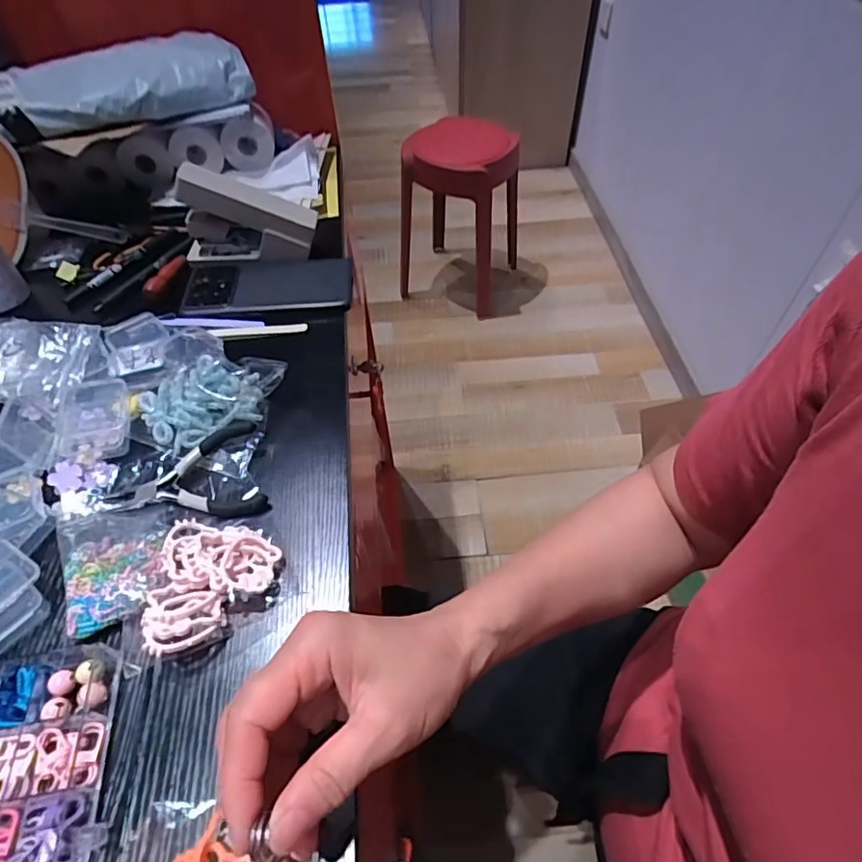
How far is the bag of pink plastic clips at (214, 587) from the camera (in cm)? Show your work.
Edges: (150, 588), (276, 588)
Physical size across the line of sight ≈ 7.8 cm
Size in the image = 276 - 150 = 126 px
Focal length ≈ 540 px
Depth = focal length * physical size / size in the image = 540 * 7.8 / 126 = 33.4 cm
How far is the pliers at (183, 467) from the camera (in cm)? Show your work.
Edges: (102, 504), (255, 425)
Physical size across the line of sight ≈ 12.2 cm
Size in the image = sqrt((255 - 102)^2 + (504 - 425)^2) = 172 px
Depth = focal length * physical size / size in the image = 540 * 12.2 / 172 = 38.3 cm
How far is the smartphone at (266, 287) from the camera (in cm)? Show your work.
Edges: (184, 290), (352, 284)
Physical size across the line of sight ≈ 16.7 cm
Size in the image = sqrt((352 - 184)^2 + (290 - 284)^2) = 168 px
Depth = focal length * physical size / size in the image = 540 * 16.7 / 168 = 53.7 cm
